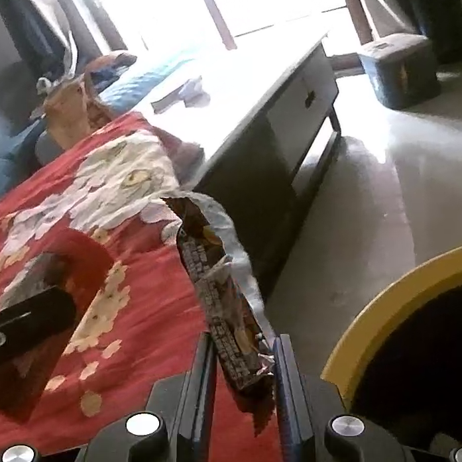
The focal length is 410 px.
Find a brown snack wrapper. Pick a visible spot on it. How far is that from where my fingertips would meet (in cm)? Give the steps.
Where the fingertips would meet: at (247, 359), depth: about 12.9 cm
Brown snack wrapper: at (245, 356), depth: about 11.2 cm
Ahead = object depth - fingertip depth = 11.2 - 12.9 = -1.7 cm
Right of the fingertips: about -0.1 cm
Down from the fingertips: about -0.5 cm
Total distance = sqrt(ahead^2 + right^2 + down^2) = sqrt((-1.7)^2 + (-0.1)^2 + (-0.5)^2) = 1.8 cm
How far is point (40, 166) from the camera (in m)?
2.02
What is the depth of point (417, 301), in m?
0.28
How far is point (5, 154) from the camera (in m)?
2.12
